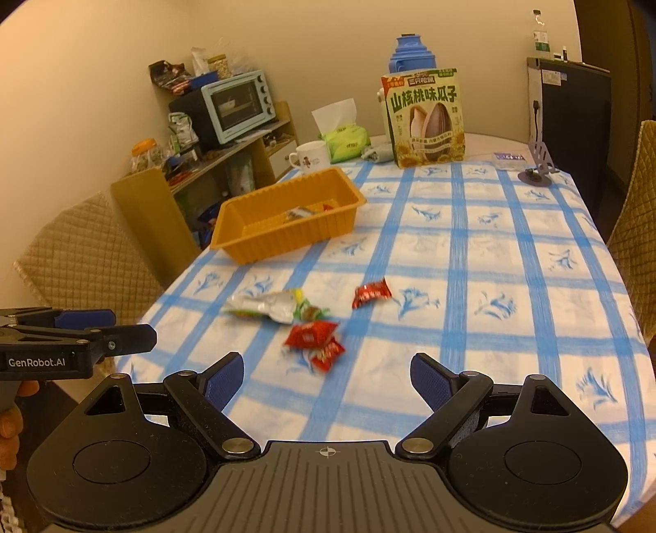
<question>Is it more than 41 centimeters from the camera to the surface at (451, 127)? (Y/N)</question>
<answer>Y</answer>
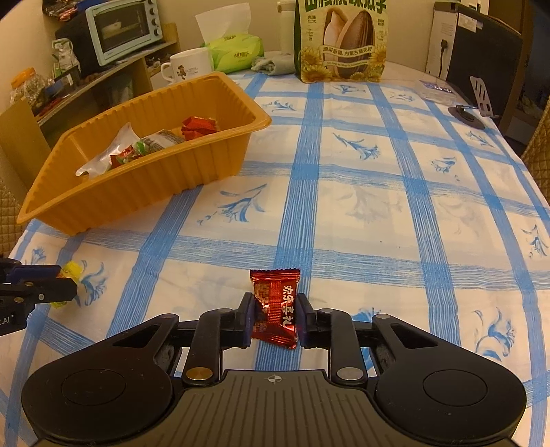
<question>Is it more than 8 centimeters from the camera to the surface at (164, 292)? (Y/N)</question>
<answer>Y</answer>
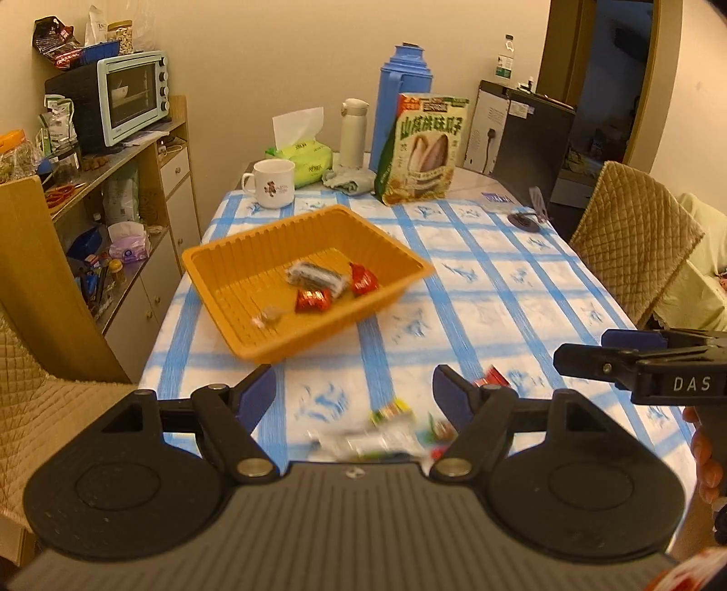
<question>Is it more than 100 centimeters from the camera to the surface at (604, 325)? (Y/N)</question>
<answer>N</answer>
